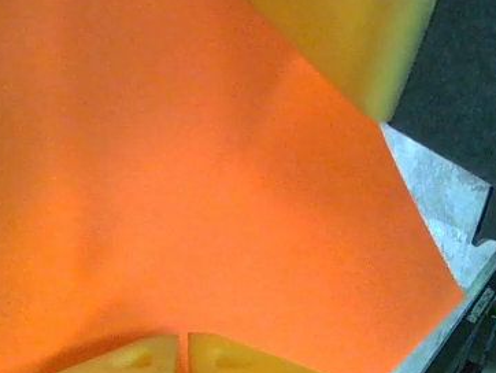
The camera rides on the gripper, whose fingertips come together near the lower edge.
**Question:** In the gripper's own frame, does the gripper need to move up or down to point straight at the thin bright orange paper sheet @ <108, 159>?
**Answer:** up

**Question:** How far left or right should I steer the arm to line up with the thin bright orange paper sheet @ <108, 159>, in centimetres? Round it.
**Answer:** 1 cm to the left

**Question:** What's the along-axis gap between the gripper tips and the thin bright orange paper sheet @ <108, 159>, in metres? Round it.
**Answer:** ~0.01 m

